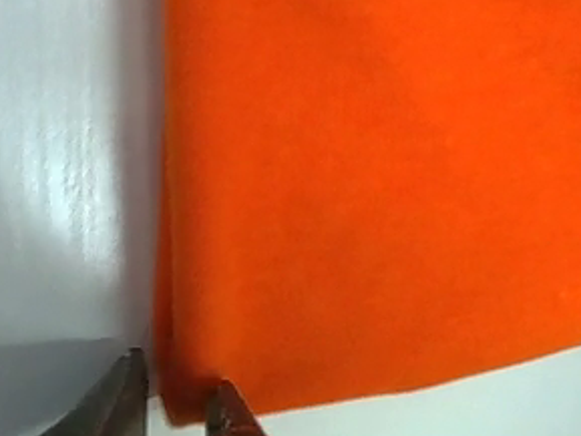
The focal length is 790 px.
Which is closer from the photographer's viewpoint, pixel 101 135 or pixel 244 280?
pixel 101 135

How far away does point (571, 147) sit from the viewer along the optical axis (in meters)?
0.189

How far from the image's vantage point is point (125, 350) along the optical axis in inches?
5.75

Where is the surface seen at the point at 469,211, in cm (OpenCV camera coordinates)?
(3.9, -0.1, 18.0)

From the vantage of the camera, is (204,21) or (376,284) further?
(376,284)

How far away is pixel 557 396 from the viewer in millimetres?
239

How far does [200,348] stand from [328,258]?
0.033 m

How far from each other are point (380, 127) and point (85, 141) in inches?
2.33

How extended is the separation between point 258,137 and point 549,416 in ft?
0.486

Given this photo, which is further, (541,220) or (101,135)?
(541,220)

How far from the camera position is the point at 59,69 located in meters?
0.123

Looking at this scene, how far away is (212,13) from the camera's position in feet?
0.422

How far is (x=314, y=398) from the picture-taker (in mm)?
175

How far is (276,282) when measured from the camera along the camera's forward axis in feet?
0.515

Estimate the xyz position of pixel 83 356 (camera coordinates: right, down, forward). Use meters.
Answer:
(-0.039, 0.025, 0.141)

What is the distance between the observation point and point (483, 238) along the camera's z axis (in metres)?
0.186

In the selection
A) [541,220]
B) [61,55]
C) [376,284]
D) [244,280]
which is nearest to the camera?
[61,55]

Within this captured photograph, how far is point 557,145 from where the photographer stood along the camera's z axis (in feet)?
0.614

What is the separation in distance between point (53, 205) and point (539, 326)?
0.442ft

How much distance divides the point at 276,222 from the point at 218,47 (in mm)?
36

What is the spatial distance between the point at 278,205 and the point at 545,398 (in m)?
0.127

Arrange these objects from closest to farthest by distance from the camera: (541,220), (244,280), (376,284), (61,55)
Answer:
(61,55) < (244,280) < (376,284) < (541,220)

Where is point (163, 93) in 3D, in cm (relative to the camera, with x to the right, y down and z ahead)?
(-2.2, -2.1, 13.3)
